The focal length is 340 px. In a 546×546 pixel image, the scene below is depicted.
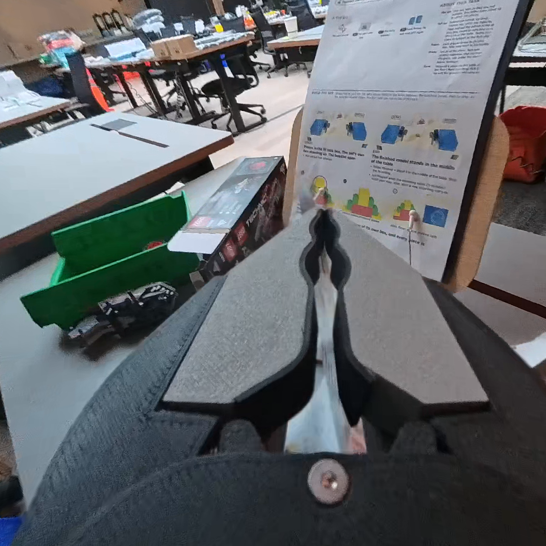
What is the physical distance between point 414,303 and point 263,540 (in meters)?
0.058

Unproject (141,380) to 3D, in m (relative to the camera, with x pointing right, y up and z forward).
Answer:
(-0.025, -0.021, 0.075)

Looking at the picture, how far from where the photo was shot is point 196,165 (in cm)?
112.7

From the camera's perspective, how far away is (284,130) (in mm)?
3416

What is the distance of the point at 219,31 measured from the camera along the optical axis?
3592mm

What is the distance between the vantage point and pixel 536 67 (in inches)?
48.87

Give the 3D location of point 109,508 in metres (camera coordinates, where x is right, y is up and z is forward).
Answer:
(-0.022, -0.032, 0.054)

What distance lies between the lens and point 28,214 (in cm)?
97.3

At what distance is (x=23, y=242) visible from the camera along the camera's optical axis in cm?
92.2

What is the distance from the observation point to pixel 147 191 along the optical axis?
3.484 feet

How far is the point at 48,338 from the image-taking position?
69.8 cm

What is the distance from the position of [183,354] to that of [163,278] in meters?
0.625

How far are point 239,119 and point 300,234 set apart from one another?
3.858m

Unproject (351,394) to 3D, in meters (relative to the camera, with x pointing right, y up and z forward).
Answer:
(0.018, -0.027, 0.076)

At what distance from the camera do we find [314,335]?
3.31 inches

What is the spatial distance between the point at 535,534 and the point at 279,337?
0.053m
